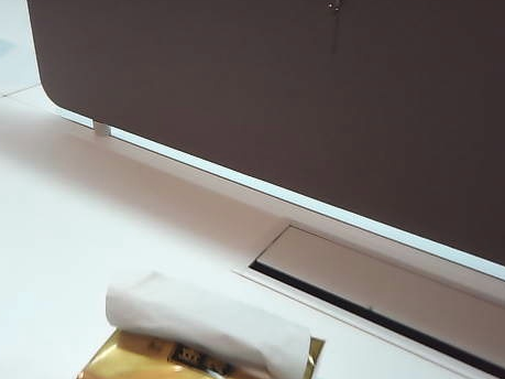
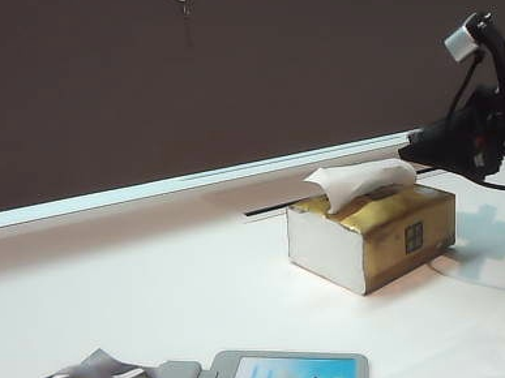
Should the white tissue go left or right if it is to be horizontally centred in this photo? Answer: left
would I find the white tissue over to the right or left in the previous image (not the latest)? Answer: left
